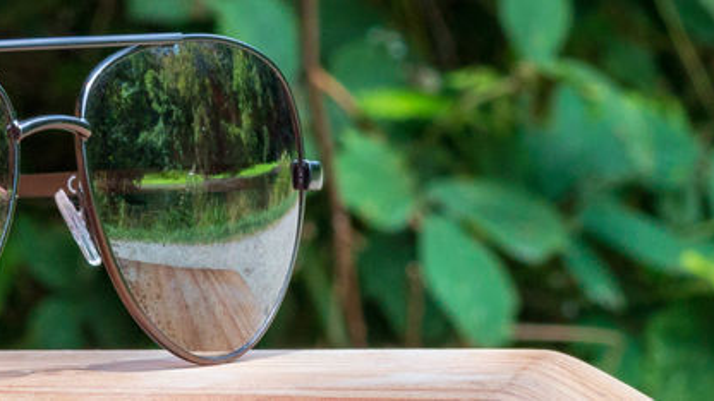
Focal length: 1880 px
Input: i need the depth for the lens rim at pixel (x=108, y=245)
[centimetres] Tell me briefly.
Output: The lens rim at pixel (x=108, y=245) sits about 31.0 cm away.
